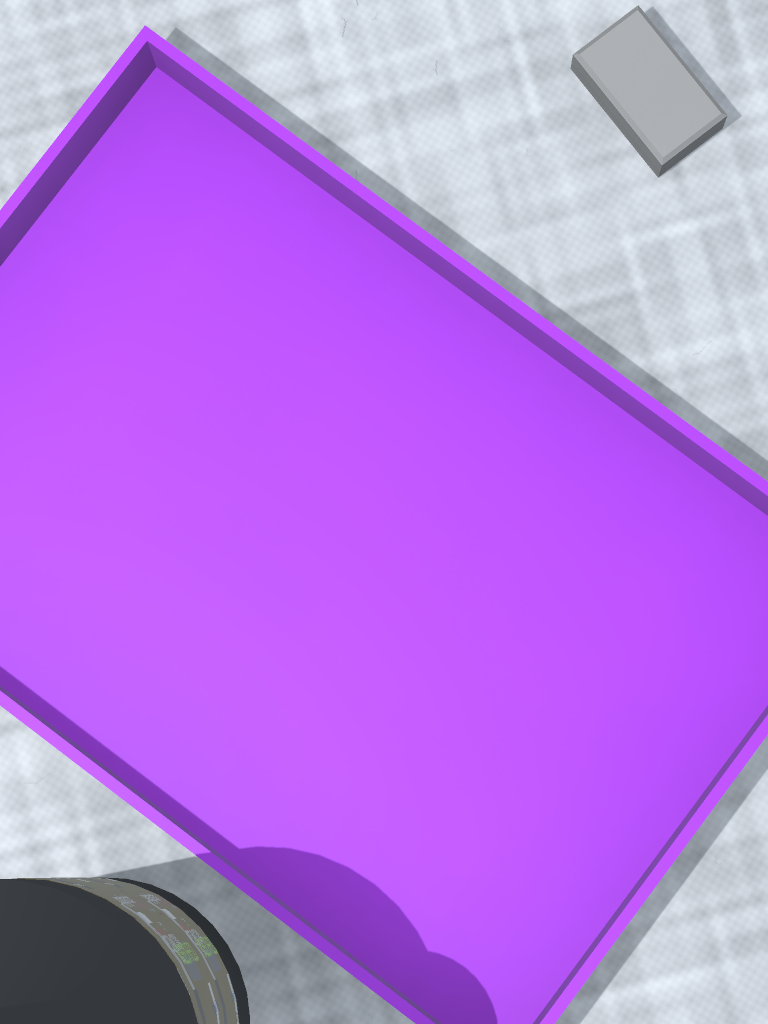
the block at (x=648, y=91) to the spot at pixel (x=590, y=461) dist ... 3.9 in
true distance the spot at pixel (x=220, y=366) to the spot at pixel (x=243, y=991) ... 6.5 in
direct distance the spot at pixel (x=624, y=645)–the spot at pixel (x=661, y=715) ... 0.8 in
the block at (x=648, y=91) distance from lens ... 29.4 in
